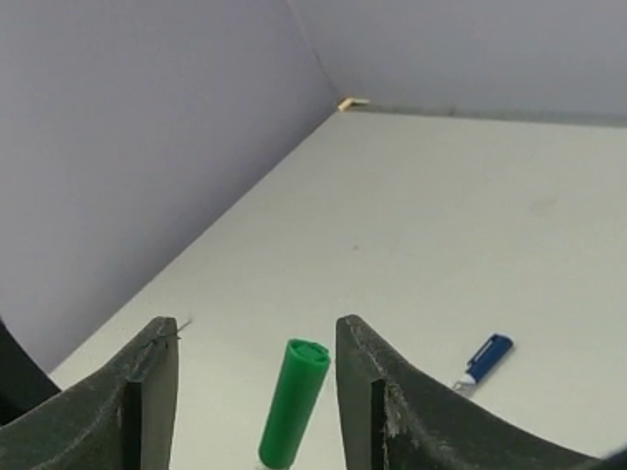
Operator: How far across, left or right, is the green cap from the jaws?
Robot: 1.3 cm right
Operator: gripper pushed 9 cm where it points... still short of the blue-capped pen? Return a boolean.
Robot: True
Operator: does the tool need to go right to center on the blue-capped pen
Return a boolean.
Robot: True
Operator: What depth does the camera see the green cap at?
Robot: Around 16.4 cm
